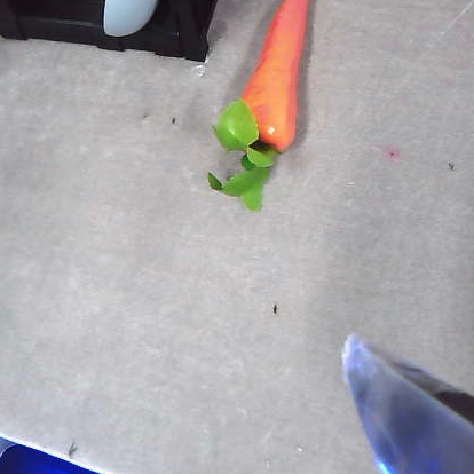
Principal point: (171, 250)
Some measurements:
where is the carrot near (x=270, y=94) relative to the camera? answer as x, y, z in mm, using x right, y down, z forward. 67, -105, 349
